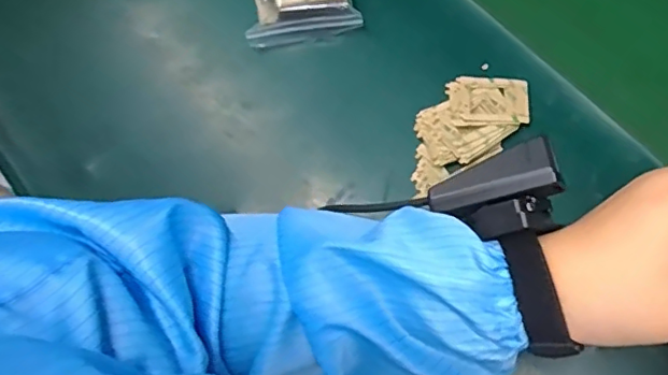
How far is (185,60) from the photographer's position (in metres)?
0.512

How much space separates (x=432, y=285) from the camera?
283mm

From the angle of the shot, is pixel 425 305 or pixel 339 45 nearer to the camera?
pixel 425 305

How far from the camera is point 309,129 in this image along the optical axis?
0.473m

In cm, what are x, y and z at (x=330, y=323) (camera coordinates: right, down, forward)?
(0.1, 6.5, 30.2)

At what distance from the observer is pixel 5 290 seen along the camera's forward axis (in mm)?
261

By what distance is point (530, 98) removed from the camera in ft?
1.426

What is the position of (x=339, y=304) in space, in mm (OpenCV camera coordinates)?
(5, 56, 303)

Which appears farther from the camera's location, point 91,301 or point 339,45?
point 339,45

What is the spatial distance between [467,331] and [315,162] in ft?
0.672

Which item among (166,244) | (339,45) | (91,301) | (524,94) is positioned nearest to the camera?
(91,301)

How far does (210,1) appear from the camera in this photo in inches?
20.52

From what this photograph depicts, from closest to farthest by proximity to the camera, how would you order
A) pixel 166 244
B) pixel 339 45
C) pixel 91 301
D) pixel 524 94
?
pixel 91 301, pixel 166 244, pixel 524 94, pixel 339 45

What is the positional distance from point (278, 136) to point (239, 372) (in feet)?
0.611

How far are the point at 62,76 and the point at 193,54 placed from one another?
0.393 ft

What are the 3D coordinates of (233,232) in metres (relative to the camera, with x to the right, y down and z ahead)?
(-0.052, 0.024, 0.355)

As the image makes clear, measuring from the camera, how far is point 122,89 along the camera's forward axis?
0.522 metres

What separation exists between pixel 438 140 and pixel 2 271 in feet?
0.886

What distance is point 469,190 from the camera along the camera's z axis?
0.302m

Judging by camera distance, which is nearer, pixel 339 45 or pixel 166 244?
pixel 166 244

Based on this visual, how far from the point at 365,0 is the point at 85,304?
11.99 inches

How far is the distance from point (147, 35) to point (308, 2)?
0.467ft

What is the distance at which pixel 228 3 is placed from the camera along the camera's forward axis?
1.696 feet
